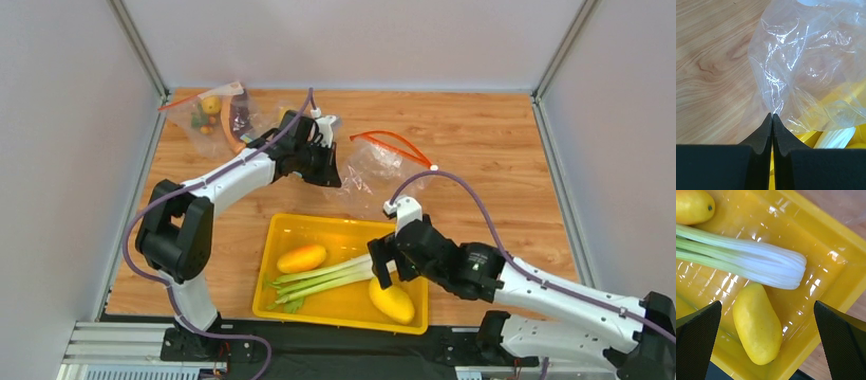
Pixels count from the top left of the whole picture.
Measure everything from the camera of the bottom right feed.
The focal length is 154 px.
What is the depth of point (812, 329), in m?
0.21
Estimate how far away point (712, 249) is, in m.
0.23
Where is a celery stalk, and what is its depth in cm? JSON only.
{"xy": [743, 258], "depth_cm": 21.8}
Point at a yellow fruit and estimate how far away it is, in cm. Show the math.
Location: (756, 328)
Endpoints: (740, 290), (773, 359)
Apparent span = √((773 − 740)² + (359 − 290)²) = 76 px
Actual span ≈ 10.7 cm
Depth = focal length × actual span ÷ apparent span = 154 × 10.7 ÷ 76 = 21.7 cm
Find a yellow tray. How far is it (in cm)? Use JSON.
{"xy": [865, 267], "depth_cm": 18.9}
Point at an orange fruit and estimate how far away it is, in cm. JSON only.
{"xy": [681, 205], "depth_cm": 20.5}
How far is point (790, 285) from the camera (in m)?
0.21
